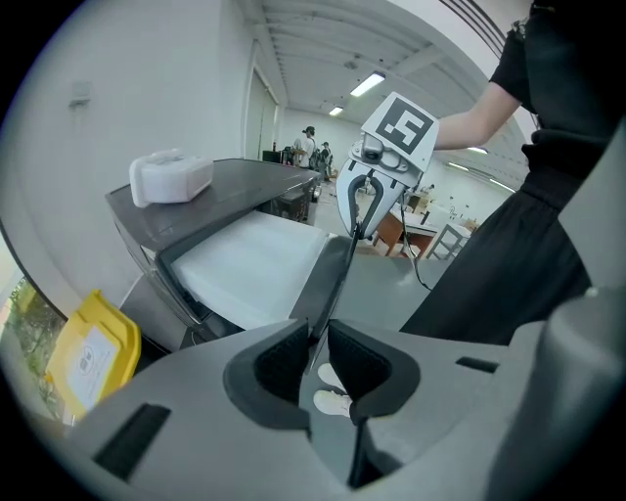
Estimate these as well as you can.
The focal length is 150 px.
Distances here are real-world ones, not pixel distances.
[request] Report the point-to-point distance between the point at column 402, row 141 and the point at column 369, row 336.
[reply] approx. 20.0 centimeters
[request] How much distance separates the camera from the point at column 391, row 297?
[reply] approx. 124.4 centimeters
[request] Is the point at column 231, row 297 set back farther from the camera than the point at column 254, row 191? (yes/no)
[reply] no
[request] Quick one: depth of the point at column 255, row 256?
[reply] approx. 17.1 centimeters
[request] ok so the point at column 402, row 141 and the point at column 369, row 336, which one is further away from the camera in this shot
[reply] the point at column 402, row 141
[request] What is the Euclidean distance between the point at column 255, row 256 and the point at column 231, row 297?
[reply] approx. 5.9 centimeters
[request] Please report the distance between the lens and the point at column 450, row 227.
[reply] approx. 203.3 centimeters
